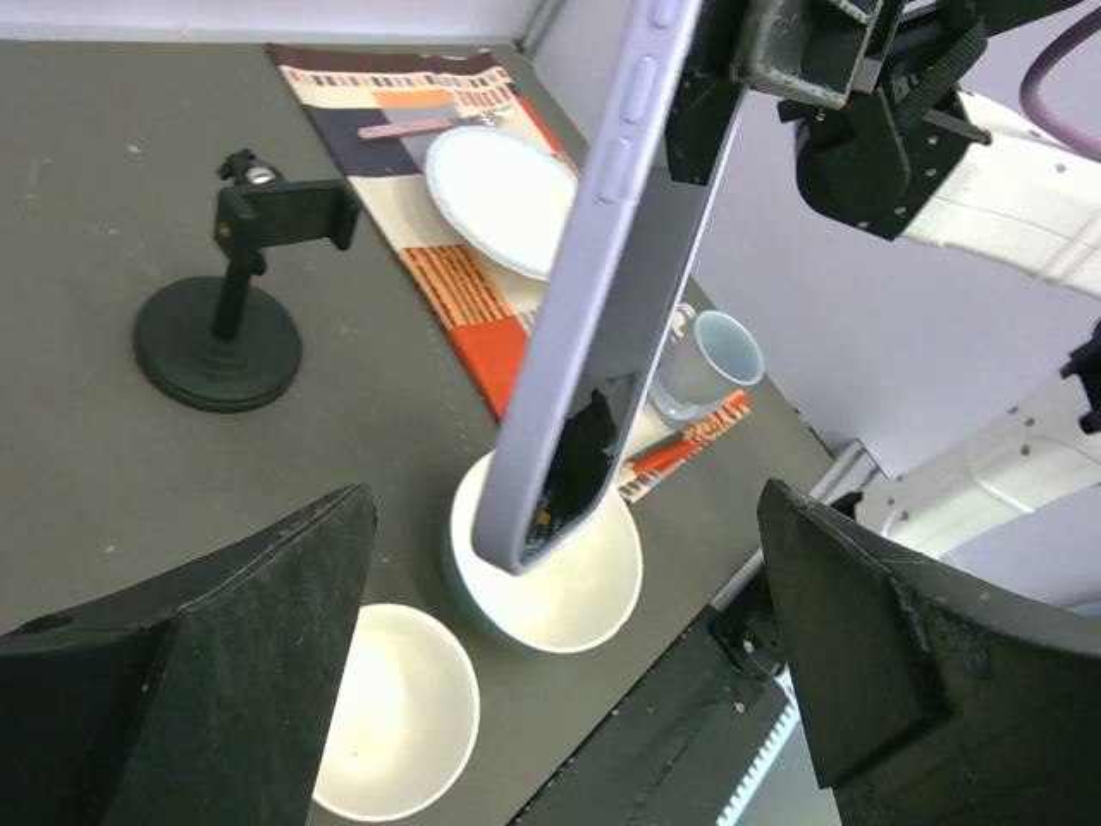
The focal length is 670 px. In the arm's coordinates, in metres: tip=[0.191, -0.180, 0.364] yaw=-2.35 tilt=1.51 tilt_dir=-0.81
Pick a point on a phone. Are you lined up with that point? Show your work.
Phone: at (602, 293)
Spot straight below the gripper: (545, 516)
Gap right in the picture ≈ -0.012 m (measured parallel to the ground, though from here the point appears right of the landing spot)
Gap up in the picture ≈ 0.023 m
Picture right, in the arm's axes = (cos(yaw), sin(yaw)) = (cos(-2.35), sin(-2.35)) = (-0.703, -0.711)
Picture up, in the arm's axes = (-sin(yaw), cos(yaw)) = (0.711, -0.703)
Move = gap right · picture right + gap up · picture up = -0.012 · (-0.703, -0.711) + 0.023 · (0.711, -0.703) = (0.025, -0.008) m
Goal = tip + move = (0.191, -0.180) + (0.025, -0.008) = (0.216, -0.188) m
Distance to move = √(0.025² + (-0.008)²) = 0.026 m
Lined up (within 0.02 m)? 0.026 ≥ 0.02, so no
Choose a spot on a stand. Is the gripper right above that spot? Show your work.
Stand: at (224, 310)
Spot straight below the gripper: (545, 516)
Gap right in the picture ≈ -0.109 m
Gap up in the picture ≈ 0.251 m
Picture right, in the arm's axes = (cos(yaw), sin(yaw)) = (cos(-2.35), sin(-2.35)) = (-0.703, -0.711)
Picture up, in the arm's axes = (-sin(yaw), cos(yaw)) = (0.711, -0.703)
Move = gap right · picture right + gap up · picture up = -0.109 · (-0.703, -0.711) + 0.251 · (0.711, -0.703) = (0.255, -0.099) m
Goal = tip + move = (0.191, -0.180) + (0.255, -0.099) = (0.446, -0.279) m
Distance to move = √(0.255² + (-0.099)²) = 0.274 m
Lined up (within 0.02 m)? 0.274 ≥ 0.02, so no
